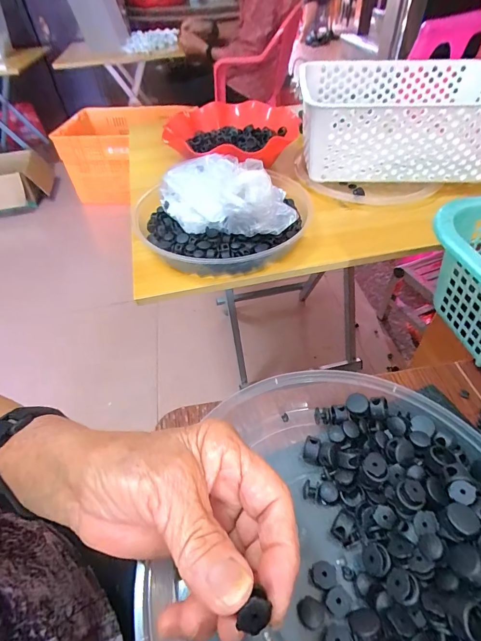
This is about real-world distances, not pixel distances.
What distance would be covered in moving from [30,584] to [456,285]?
1.413 feet

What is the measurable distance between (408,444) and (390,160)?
1.402 ft

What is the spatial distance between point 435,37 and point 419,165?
948mm

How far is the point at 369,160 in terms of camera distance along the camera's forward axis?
0.502 m

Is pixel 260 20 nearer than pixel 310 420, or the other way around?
pixel 310 420

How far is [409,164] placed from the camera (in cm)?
50.0

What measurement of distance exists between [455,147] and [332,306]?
2.249 ft

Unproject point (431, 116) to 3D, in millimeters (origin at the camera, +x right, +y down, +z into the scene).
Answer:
(248, -265, 444)

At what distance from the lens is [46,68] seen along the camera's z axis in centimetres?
162.0

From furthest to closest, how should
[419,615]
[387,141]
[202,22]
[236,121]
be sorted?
1. [202,22]
2. [236,121]
3. [387,141]
4. [419,615]

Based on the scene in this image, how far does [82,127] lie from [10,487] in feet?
7.105

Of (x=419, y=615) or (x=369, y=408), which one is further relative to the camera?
(x=369, y=408)

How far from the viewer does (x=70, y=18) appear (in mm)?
1771

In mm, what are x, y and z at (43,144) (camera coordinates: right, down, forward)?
(-1184, -1056, 2053)

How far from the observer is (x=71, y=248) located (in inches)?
69.50

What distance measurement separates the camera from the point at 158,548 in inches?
6.88

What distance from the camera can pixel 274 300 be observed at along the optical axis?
3.686 feet

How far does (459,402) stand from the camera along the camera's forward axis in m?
0.296

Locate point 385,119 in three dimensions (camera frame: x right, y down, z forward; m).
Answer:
(0.190, -0.262, 0.446)

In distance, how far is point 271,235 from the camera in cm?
43.0

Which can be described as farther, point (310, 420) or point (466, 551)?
point (310, 420)

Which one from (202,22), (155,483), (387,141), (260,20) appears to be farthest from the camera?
(202,22)

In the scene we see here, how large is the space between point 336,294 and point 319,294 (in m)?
0.054
